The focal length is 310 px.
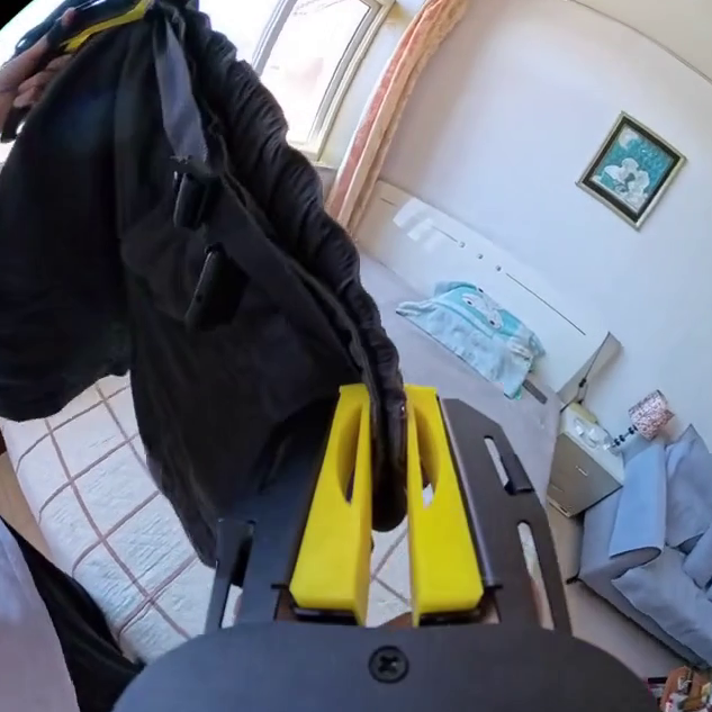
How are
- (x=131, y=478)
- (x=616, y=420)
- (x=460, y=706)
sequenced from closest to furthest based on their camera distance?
(x=460, y=706)
(x=131, y=478)
(x=616, y=420)

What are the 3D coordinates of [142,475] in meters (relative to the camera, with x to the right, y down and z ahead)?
(-0.633, 0.303, 0.755)

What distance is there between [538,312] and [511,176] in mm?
1047

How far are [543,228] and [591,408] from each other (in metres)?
1.45

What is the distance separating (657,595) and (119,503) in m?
2.80

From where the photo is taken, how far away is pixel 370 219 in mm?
2676

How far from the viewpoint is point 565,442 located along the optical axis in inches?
71.14

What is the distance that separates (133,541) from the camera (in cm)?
60.8

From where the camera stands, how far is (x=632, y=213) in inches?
61.44

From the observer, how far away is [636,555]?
108.4 centimetres

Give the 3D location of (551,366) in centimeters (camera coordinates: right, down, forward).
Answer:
(148.8, 1.8, 211.7)

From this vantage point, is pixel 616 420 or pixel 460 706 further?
pixel 616 420

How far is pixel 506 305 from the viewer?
2228 millimetres

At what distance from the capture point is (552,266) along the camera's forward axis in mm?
1997

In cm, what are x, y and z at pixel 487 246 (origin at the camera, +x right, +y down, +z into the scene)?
(96.3, -86.7, 222.4)

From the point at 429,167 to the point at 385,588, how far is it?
274.3 cm

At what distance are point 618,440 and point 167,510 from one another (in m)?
2.87

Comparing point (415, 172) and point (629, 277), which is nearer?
point (629, 277)

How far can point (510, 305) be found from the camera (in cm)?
221.4

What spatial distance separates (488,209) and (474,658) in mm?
2614

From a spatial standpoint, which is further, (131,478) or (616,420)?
(616,420)

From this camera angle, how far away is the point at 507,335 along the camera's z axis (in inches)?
78.82

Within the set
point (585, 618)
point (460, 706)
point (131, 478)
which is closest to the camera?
point (460, 706)
